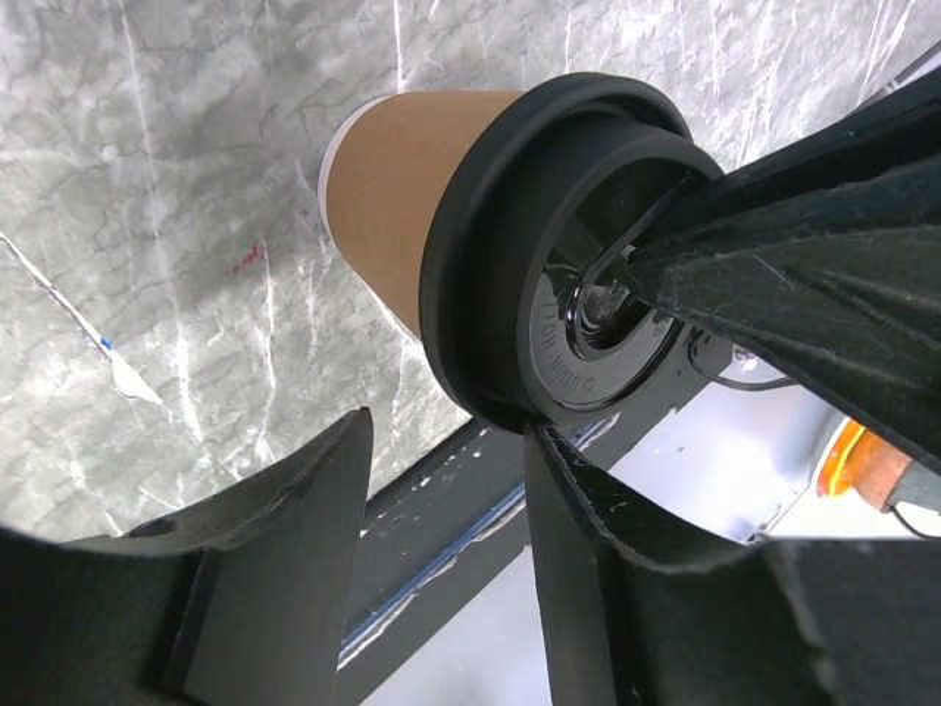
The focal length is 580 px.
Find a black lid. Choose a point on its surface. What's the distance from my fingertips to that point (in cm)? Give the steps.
Where the fingertips would meet: at (445, 425), depth ~ 14.9 cm
Black lid: at (537, 331), depth ~ 12.3 cm
Ahead = object depth - fingertip depth = 12.3 - 14.9 = -2.6 cm
Right of the fingertips ~ 2.1 cm
Down from the fingertips ~ -2.3 cm
Total distance = sqrt(ahead**2 + right**2 + down**2) = sqrt((-2.6)**2 + 2.1**2 + (-2.3)**2) = 4.1 cm
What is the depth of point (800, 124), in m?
0.355
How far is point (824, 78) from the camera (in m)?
0.349
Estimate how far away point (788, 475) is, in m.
0.684
